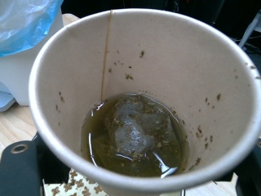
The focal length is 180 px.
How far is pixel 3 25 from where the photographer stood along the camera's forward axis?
218 mm

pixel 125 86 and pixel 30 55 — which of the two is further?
pixel 30 55

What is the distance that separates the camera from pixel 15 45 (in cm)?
24.0

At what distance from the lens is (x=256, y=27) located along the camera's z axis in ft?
5.259

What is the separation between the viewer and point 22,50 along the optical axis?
246 mm

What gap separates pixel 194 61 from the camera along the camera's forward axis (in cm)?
9.5

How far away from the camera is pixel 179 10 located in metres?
1.862

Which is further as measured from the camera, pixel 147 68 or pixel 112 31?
pixel 147 68

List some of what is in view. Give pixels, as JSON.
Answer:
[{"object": "paper cup", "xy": [147, 101]}]

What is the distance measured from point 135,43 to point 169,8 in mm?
1895

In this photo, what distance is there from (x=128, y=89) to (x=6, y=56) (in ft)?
0.744

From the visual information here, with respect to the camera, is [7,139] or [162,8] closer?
[7,139]

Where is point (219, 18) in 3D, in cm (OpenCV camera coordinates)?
(88.1, -78.9, 184.0)

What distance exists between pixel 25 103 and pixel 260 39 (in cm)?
220.1

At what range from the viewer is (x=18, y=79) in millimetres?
292

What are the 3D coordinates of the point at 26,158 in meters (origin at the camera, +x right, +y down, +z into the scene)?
(-0.036, 0.021, 0.059)

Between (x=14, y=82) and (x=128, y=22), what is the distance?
0.285m

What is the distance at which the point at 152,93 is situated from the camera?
0.449ft
